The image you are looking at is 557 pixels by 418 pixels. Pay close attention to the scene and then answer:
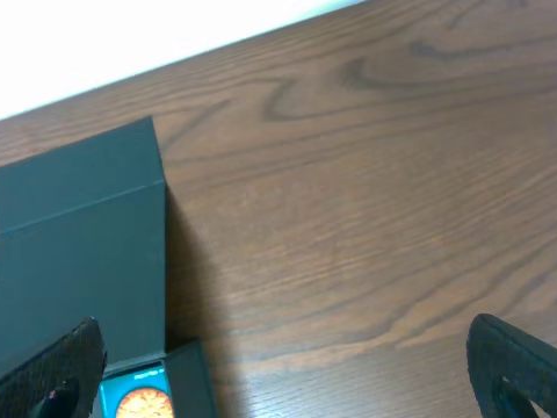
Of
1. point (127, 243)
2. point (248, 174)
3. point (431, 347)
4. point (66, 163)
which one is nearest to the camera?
point (431, 347)

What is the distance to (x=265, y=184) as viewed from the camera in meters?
0.388

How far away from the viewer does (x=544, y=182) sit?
35.2cm

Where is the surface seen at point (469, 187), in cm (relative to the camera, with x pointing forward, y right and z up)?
(36.0, 18.4, 2.1)

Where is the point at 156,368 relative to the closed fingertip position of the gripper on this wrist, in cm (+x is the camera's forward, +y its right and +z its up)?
(23.0, -10.6, -10.4)

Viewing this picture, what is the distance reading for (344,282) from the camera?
1.184 feet

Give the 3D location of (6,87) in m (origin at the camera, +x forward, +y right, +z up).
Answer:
(0.413, -0.301, 0.134)

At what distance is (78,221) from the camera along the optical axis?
39.7 centimetres

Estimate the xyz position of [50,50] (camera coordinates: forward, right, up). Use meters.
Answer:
(0.382, -0.234, 0.162)

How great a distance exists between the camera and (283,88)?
15.91 inches

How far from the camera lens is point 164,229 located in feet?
1.189

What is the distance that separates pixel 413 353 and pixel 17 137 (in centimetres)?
49.0

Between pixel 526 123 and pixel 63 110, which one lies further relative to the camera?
pixel 63 110

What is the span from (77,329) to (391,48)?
1.325 feet

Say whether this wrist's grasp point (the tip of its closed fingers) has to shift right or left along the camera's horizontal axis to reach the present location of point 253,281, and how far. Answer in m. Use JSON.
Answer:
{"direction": "left", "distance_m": 0.025}

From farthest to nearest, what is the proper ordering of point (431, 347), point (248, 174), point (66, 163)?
point (66, 163) > point (248, 174) > point (431, 347)

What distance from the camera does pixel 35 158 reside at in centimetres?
42.9

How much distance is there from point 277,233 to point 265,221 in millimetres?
18

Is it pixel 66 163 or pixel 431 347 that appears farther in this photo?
pixel 66 163

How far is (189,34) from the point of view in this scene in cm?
40.4

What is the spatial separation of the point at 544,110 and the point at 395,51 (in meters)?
0.157

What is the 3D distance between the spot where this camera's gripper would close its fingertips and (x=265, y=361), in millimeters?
285

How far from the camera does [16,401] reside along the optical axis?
2.60 inches

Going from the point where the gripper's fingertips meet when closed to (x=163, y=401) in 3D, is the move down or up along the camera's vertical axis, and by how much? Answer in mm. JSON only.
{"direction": "down", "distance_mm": 128}

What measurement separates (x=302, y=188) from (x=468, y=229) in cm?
16.3

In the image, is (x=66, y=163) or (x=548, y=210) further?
(x=66, y=163)

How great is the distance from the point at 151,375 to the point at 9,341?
12.9cm
